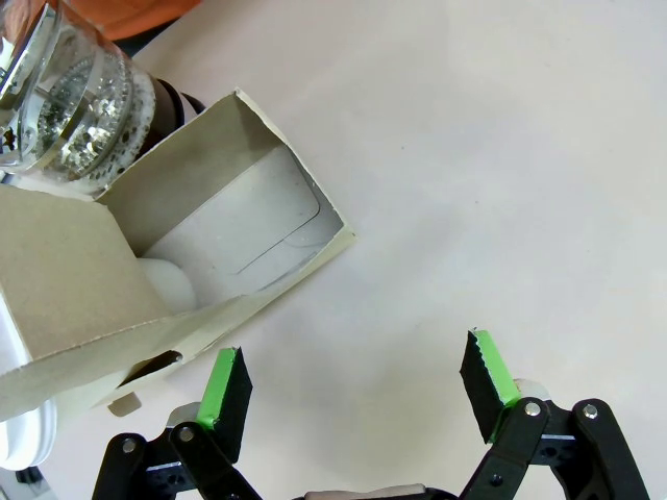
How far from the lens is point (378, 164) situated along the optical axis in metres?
0.242

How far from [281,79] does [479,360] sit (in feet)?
0.765

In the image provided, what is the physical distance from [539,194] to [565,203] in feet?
0.068

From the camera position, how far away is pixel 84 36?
13.3 cm

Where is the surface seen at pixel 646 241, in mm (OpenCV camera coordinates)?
(228, -10, 208)

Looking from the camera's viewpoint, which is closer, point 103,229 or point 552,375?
point 103,229

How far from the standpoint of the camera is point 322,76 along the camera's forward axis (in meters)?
0.252

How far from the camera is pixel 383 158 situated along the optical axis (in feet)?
0.792

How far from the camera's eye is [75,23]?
0.126m

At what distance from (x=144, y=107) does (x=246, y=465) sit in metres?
0.246

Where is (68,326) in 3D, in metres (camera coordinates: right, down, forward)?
(-0.083, 0.022, 0.097)

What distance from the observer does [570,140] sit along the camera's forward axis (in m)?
0.221

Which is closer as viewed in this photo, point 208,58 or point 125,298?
point 125,298

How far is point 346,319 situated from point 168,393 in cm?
14.9

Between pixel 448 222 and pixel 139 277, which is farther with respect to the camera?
pixel 448 222

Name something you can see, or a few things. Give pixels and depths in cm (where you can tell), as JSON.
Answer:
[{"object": "carrier", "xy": [210, 224], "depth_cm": 25.7}, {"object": "glass pot", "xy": [72, 100]}]

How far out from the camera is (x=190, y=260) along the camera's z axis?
25.8cm

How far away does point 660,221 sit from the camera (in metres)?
0.206
